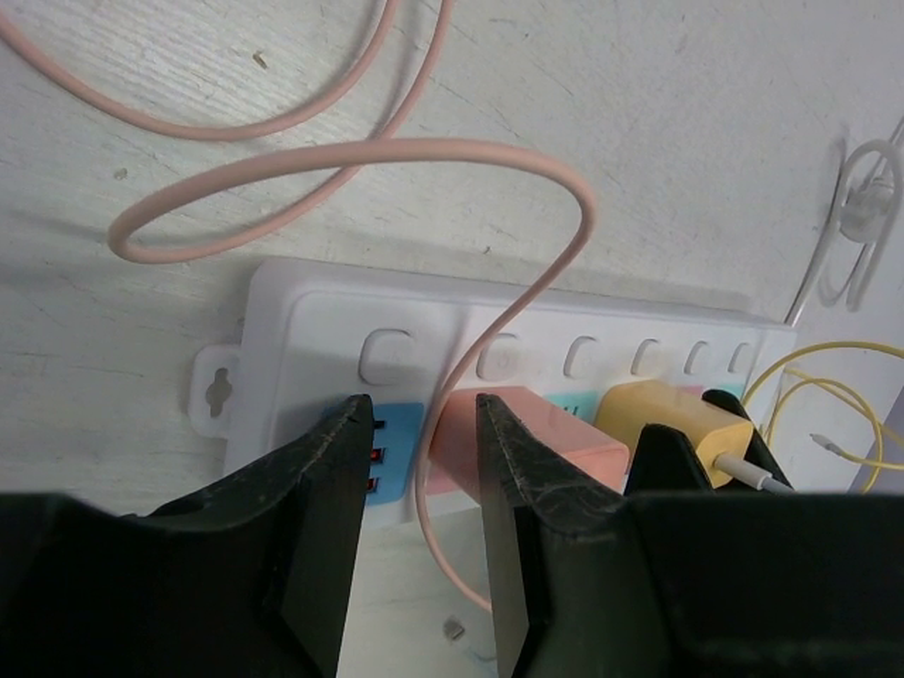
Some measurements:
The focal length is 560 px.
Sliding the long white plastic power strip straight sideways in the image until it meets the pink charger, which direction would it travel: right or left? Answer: Right
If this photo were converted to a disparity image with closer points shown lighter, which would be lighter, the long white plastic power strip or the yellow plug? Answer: The long white plastic power strip
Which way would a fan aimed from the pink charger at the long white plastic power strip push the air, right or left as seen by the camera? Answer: Left
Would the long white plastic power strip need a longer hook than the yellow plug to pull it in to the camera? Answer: No
